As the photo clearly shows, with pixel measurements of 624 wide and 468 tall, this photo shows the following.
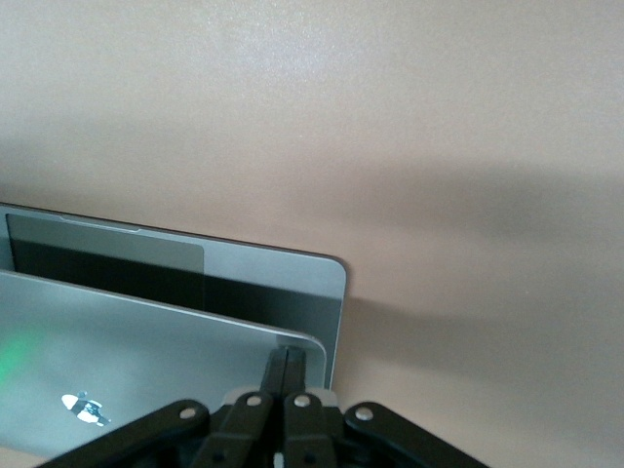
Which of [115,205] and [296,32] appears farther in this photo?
[115,205]

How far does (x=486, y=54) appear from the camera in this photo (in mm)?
175

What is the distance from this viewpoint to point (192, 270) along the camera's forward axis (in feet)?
0.739

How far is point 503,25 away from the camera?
0.170 meters

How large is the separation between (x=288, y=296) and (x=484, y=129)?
0.137 meters

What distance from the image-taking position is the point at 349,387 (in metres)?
0.240

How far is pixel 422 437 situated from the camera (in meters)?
0.099

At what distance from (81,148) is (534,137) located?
24.9 centimetres

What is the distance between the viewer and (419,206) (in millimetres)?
200

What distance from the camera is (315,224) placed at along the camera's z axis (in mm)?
212

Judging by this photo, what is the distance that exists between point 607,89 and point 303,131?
0.468 ft

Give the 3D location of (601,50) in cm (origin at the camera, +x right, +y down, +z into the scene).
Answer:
(12.8, -8.3, 16.7)

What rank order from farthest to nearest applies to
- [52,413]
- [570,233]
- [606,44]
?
[52,413]
[570,233]
[606,44]

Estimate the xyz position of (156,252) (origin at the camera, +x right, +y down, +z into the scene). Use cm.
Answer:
(-9.5, 1.0, 22.6)

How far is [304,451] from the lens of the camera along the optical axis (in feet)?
0.288

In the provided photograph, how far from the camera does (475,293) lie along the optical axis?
20.9 centimetres

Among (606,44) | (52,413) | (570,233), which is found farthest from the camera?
(52,413)

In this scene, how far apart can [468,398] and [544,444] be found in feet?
0.181

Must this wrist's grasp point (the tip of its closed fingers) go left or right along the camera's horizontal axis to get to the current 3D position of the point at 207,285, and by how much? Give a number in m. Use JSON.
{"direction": "left", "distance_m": 0.054}

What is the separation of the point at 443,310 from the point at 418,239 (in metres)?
0.045

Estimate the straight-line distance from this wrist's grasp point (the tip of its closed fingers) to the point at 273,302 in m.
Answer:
0.063

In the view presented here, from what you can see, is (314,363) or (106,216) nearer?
(314,363)

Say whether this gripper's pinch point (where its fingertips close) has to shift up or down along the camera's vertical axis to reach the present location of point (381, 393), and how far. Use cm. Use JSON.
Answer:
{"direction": "down", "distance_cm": 4.0}

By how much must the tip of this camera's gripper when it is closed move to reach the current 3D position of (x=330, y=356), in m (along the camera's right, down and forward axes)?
(0.020, 0.012, 0.061)

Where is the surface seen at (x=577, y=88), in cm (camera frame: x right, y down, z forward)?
(12.1, -6.8, 17.2)

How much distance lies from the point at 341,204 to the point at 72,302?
14.3 cm

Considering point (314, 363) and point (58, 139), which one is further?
point (58, 139)
